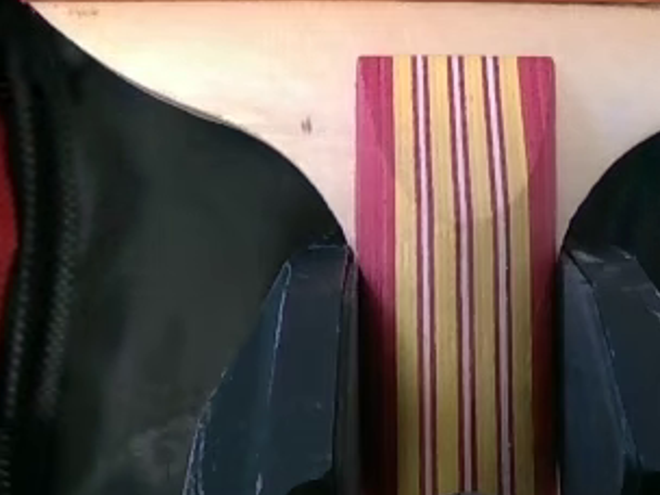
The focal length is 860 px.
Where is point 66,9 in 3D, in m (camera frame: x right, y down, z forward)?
(-0.035, -0.032, 0.116)

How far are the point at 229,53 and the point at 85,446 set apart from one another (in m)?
0.07

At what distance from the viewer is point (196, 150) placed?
0.15m

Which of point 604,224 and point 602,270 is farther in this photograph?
point 604,224

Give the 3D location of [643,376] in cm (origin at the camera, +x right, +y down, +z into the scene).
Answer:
(3.2, 1.3, 8.7)

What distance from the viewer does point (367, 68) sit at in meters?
0.11

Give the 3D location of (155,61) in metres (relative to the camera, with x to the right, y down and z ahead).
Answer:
(-0.023, -0.025, 0.116)

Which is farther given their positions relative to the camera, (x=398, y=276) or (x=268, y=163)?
(x=268, y=163)

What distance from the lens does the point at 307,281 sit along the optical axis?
0.343 ft

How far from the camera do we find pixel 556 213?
0.11m

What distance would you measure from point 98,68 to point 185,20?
45mm

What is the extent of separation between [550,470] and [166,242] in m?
0.07

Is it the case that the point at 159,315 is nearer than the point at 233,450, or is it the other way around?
the point at 233,450

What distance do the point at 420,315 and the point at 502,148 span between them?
0.079 ft

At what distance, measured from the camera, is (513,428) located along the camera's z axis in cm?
10.9

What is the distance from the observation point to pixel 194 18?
4.55 inches

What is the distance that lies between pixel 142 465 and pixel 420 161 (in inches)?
2.76

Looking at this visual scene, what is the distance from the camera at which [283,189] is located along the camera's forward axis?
15.2 centimetres

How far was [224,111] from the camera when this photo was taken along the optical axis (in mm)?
116

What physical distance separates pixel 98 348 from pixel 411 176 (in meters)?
0.07

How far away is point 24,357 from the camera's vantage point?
0.14m
